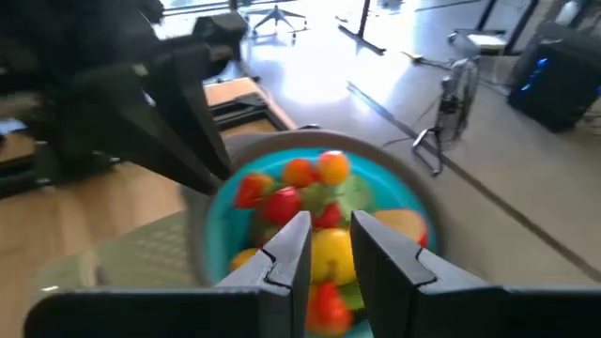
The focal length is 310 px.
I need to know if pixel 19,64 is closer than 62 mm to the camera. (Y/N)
N

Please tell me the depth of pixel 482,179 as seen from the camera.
Somewhere near 185.0 cm.

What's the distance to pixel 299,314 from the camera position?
About 7.1 cm.

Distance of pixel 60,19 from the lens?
Approximately 13.5 cm.

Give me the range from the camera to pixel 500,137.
Looks like 217.8 cm.

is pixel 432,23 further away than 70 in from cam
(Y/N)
Y

